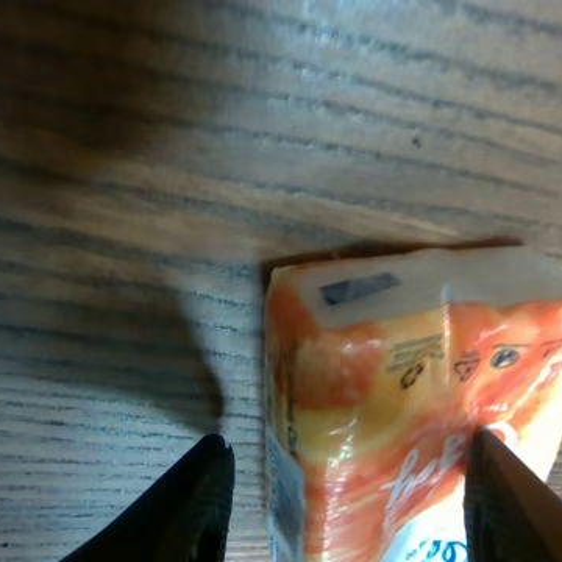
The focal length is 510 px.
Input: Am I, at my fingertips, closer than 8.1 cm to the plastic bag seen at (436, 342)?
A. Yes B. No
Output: A
